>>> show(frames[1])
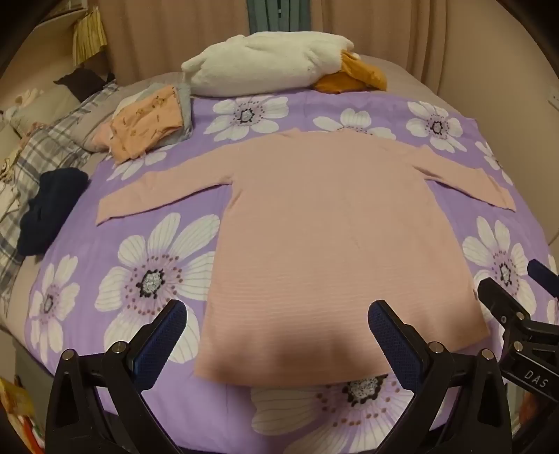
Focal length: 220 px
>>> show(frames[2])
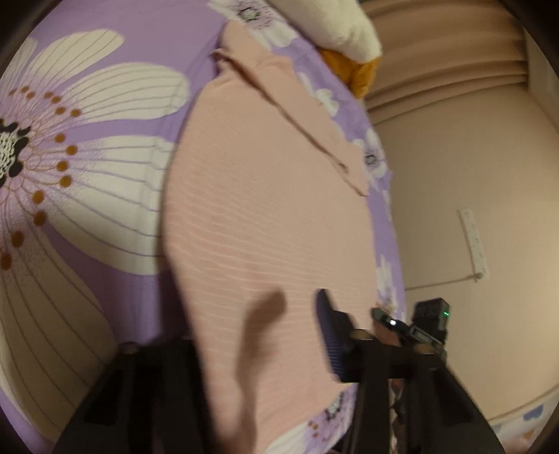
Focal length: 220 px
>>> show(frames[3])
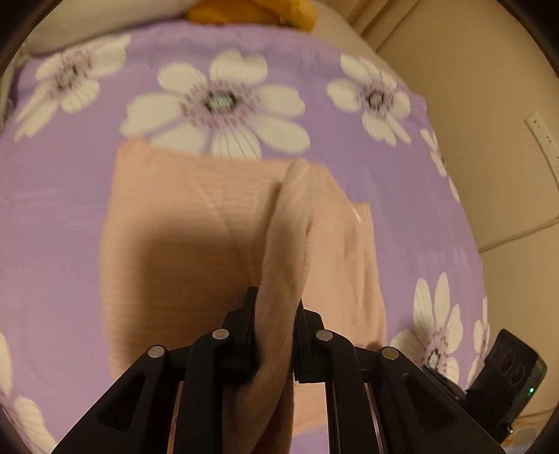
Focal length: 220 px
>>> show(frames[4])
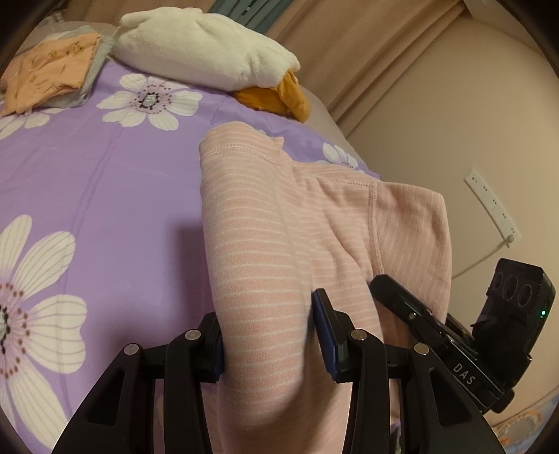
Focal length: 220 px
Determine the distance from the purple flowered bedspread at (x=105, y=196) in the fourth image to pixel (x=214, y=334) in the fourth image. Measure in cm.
20.8 cm
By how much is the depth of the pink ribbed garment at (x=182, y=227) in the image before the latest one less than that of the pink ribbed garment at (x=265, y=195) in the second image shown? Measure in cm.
2.3 cm
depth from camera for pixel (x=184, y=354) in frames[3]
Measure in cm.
7.0 cm
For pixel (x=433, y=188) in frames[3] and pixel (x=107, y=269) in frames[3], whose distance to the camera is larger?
pixel (x=433, y=188) in frames[3]
